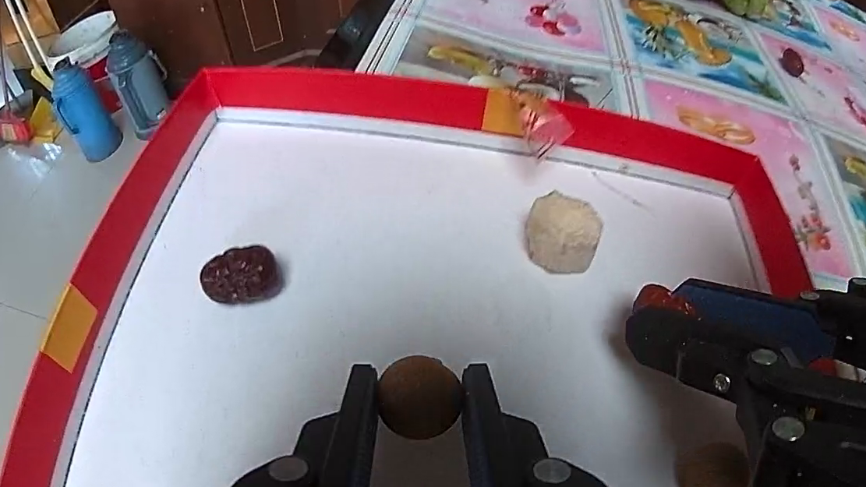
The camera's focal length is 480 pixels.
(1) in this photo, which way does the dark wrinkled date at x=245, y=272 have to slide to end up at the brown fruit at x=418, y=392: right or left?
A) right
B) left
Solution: A)
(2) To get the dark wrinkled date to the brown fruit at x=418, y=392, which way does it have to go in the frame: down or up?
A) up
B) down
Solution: B)
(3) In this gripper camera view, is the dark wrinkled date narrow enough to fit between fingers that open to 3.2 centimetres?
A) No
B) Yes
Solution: B)
